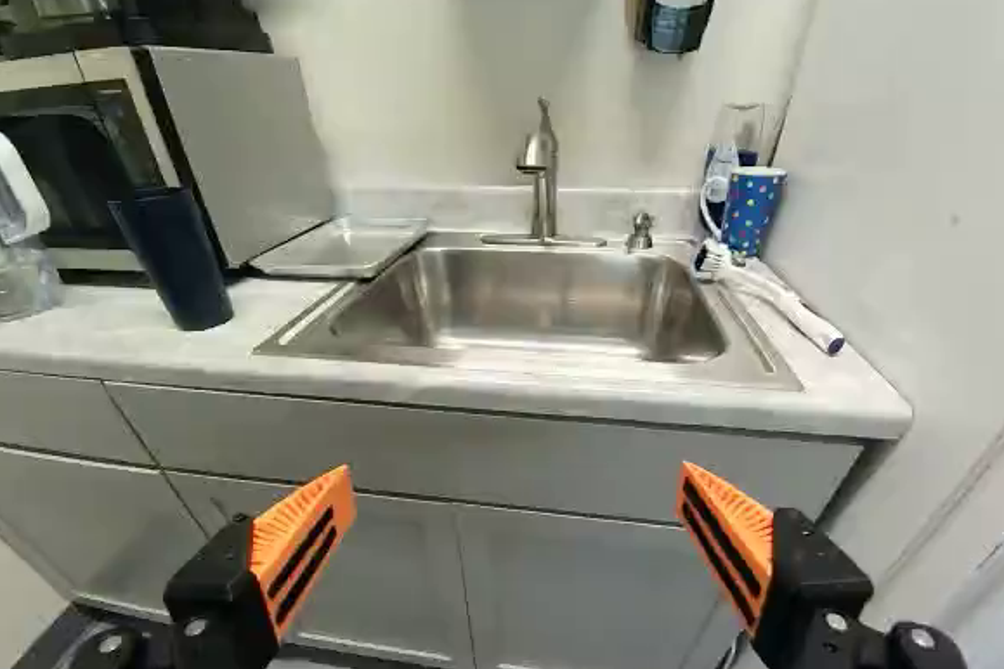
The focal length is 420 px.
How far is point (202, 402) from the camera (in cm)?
52.6
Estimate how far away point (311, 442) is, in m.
0.542
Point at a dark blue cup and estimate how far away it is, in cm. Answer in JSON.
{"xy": [174, 259], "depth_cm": 50.2}
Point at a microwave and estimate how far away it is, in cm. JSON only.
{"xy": [217, 125], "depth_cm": 61.3}
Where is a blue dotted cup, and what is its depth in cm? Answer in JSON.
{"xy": [753, 212], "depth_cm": 71.7}
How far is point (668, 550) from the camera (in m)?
0.565
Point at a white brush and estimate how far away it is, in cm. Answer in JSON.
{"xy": [781, 302], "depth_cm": 57.2}
